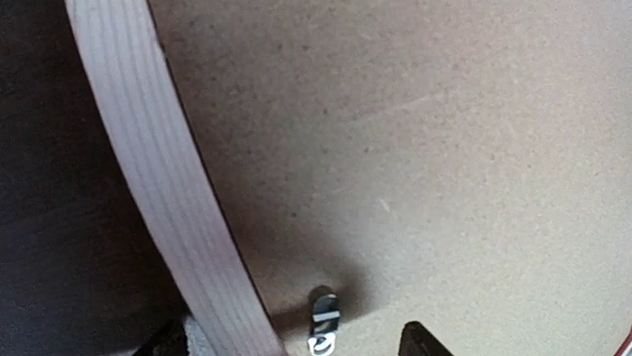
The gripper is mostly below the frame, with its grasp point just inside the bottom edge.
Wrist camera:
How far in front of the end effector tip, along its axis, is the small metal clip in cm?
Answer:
1.9 centimetres
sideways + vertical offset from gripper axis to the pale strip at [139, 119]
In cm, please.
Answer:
3.5 centimetres to the left; 6.2 centimetres up
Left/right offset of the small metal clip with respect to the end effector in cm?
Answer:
0.9 centimetres to the right
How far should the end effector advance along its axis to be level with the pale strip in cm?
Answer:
0.8 centimetres
